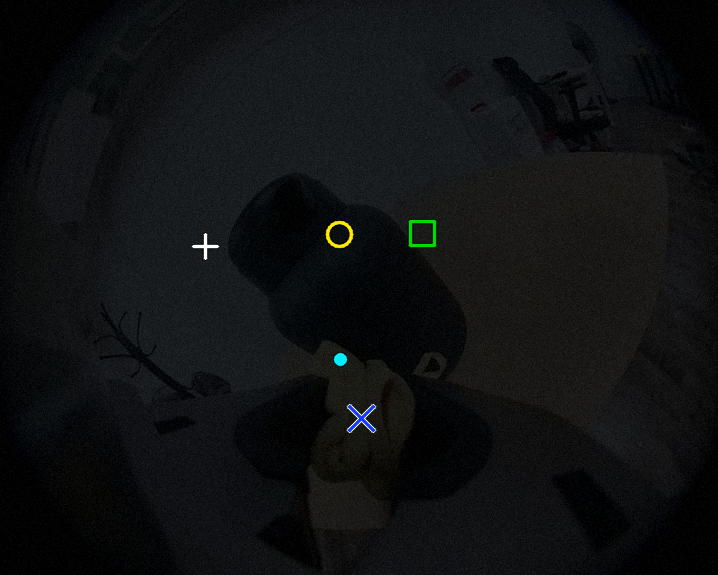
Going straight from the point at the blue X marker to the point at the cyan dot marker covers 3.6 centimetres.
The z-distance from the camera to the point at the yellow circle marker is 10.1 centimetres.
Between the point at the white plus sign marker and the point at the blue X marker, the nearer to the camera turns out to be the point at the blue X marker.
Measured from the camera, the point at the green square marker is 43.0 centimetres away.
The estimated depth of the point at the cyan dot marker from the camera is 10.0 centimetres.
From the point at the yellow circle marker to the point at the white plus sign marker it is 126.8 centimetres.
